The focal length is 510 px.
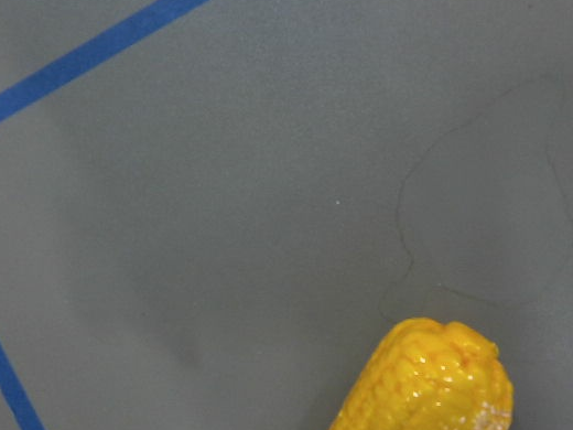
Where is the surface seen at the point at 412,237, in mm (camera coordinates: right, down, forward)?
(48, 9, 194)

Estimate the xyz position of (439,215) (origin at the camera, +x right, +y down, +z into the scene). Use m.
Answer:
(0.058, 0.000, 0.191)

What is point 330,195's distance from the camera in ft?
0.644

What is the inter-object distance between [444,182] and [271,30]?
0.088 metres

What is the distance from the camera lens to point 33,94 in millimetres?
209

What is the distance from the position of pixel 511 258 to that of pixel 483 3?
0.095m

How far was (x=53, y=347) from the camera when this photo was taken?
0.219 meters

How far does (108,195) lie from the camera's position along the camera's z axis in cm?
20.9

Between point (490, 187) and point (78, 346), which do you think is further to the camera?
point (78, 346)

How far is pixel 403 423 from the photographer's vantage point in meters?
0.161

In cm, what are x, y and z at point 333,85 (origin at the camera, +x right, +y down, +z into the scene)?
(1.8, -4.9, 19.2)

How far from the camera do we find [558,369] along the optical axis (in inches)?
7.54

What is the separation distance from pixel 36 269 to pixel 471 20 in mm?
199

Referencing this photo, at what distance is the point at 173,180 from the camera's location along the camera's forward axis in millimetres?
204

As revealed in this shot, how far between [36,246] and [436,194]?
163 millimetres

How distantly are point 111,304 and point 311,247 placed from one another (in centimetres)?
8.6

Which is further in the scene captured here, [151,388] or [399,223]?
[151,388]

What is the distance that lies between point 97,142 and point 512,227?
0.166 metres

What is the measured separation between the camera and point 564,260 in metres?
0.187

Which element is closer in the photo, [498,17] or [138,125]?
[498,17]

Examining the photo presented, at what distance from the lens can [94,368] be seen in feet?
0.715
